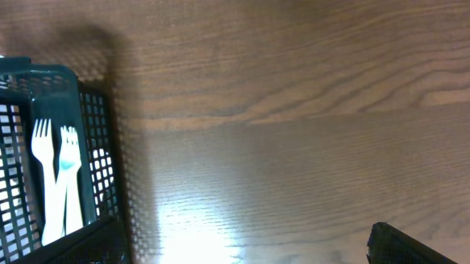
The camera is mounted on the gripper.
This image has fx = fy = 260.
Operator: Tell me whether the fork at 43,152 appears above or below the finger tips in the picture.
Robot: The fork at 43,152 appears above the finger tips in the picture.
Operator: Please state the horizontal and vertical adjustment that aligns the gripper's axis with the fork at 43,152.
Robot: Move the gripper 257 millimetres left and 75 millimetres down.
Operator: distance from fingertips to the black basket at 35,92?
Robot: My estimate: 348 millimetres.
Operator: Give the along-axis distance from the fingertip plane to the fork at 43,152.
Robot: About 221 millimetres along the axis.
